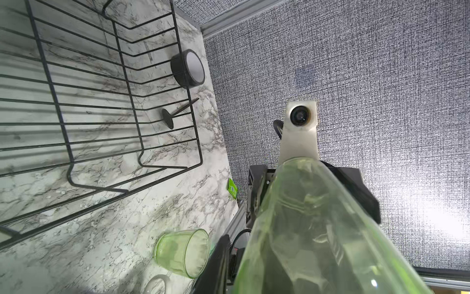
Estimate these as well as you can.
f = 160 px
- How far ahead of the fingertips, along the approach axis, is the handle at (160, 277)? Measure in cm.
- 10.8 centimetres
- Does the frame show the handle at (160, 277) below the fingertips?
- yes
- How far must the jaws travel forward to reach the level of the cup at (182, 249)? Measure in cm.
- 13.2 centimetres
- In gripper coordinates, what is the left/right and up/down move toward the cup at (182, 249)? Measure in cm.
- 10.8 centimetres to the left and 20.5 centimetres down
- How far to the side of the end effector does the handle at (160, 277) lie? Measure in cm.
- 14.6 centimetres to the left
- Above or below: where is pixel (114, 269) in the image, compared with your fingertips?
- below
